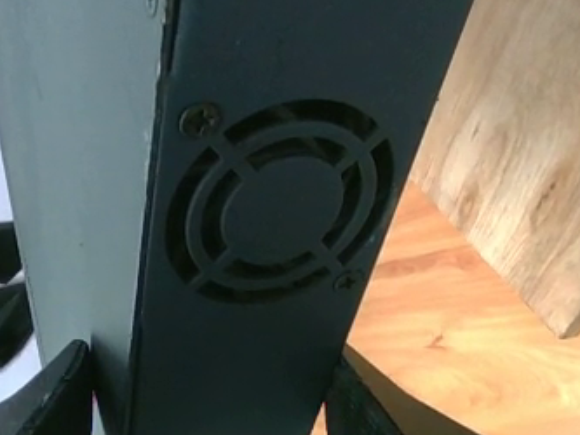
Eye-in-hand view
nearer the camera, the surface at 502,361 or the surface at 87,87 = the surface at 87,87
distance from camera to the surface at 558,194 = 41.1 cm
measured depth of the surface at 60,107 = 15.5 cm
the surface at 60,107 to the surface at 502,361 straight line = 39.5 cm
